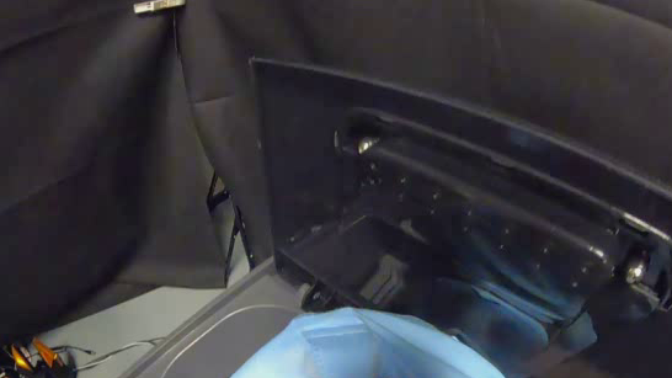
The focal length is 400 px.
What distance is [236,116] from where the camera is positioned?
2.791 feet

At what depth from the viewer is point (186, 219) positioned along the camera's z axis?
42.19 inches

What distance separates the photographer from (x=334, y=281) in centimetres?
31.8

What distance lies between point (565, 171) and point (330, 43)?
0.544m

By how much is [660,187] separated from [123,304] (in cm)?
133.4

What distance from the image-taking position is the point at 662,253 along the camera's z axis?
128 millimetres

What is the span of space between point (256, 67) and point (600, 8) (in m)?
0.368

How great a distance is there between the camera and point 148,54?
2.544 ft

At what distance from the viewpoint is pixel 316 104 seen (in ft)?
0.746

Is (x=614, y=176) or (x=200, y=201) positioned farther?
(x=200, y=201)

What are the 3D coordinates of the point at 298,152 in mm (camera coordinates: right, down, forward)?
(-25, -28, 264)

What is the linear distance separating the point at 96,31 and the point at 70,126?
24.2cm

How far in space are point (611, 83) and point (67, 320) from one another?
1.475m

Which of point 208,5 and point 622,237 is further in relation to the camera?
point 208,5

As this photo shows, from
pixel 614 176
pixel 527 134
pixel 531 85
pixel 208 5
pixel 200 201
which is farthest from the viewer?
pixel 200 201

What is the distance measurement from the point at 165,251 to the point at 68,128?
532 mm

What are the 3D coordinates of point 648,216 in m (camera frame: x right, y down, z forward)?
(0.126, 0.009, 0.127)

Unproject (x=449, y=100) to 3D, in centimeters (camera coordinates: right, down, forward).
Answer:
(5.1, -4.7, 17.3)

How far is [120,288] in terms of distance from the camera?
3.594ft

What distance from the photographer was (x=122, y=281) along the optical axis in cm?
109.3

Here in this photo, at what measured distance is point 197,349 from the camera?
0.309 m

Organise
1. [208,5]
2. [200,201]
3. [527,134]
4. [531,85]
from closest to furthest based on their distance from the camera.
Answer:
[527,134], [531,85], [208,5], [200,201]
